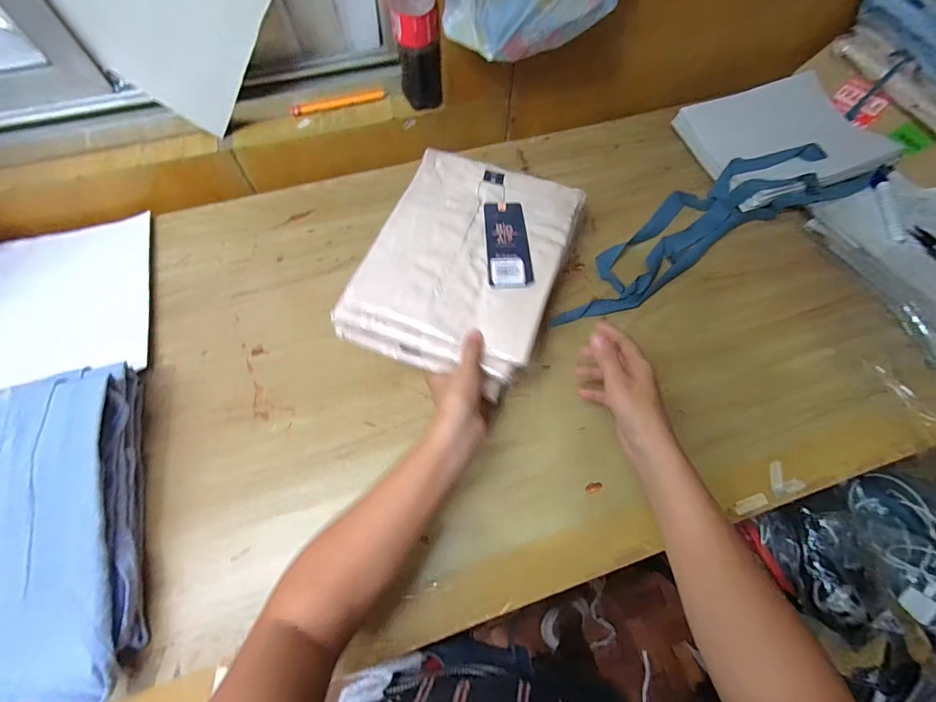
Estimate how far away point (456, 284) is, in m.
0.450
